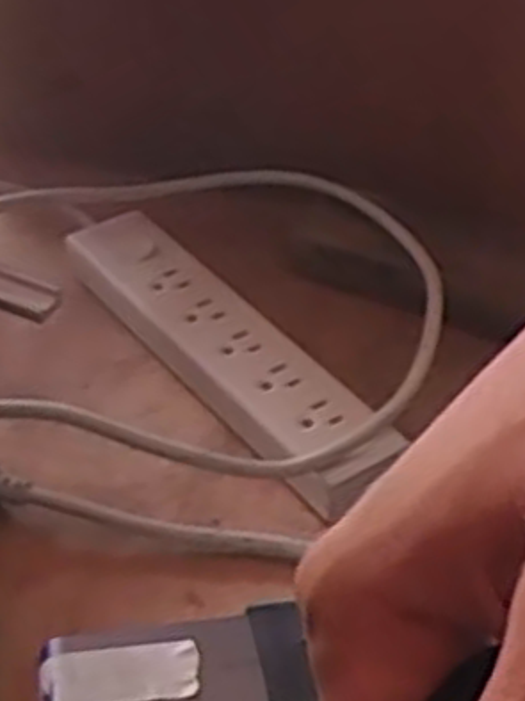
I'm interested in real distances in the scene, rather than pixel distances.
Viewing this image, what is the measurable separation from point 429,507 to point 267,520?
35.3 centimetres

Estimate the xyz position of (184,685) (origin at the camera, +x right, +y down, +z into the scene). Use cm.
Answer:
(-2.7, 11.5, 40.7)

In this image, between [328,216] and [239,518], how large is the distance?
20.9cm

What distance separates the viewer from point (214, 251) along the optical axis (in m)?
0.670

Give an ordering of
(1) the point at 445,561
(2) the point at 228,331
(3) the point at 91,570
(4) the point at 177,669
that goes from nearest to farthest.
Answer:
(1) the point at 445,561 < (4) the point at 177,669 < (3) the point at 91,570 < (2) the point at 228,331

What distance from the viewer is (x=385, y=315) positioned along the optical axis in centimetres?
65.0

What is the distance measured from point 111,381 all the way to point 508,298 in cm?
22.0

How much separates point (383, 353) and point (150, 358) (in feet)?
0.404

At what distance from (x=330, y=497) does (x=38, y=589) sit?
0.134 metres

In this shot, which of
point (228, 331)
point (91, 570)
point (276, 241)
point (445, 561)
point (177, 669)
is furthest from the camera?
point (276, 241)

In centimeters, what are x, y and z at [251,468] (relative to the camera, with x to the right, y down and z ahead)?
(-0.5, 5.2, 52.1)

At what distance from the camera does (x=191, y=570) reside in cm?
52.2

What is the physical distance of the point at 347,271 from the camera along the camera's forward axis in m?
0.671

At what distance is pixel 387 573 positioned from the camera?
0.199m

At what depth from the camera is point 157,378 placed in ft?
2.045

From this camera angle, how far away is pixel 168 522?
1.778 ft

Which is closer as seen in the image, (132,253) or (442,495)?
(442,495)

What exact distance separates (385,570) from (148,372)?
1.431 feet

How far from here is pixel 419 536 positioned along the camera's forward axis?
0.646 feet

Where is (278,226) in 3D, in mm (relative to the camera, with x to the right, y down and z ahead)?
(9, -70, 676)

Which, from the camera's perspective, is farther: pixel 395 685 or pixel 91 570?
pixel 91 570

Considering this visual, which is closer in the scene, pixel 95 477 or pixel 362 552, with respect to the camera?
pixel 362 552

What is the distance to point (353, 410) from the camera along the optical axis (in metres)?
0.565
